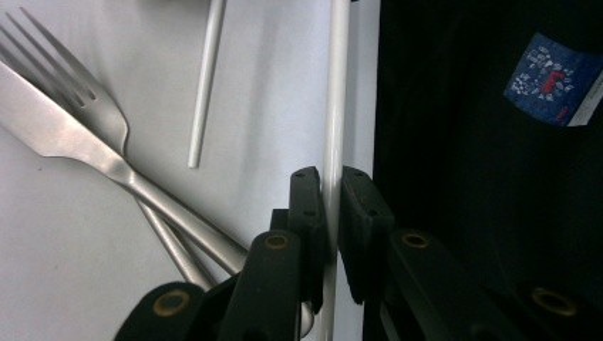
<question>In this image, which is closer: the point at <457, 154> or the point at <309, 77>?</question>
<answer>The point at <309, 77>, it seems.</answer>
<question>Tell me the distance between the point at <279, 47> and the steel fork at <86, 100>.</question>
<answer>~3.7 in</answer>
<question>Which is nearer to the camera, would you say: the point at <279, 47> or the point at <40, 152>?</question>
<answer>The point at <40, 152>.</answer>
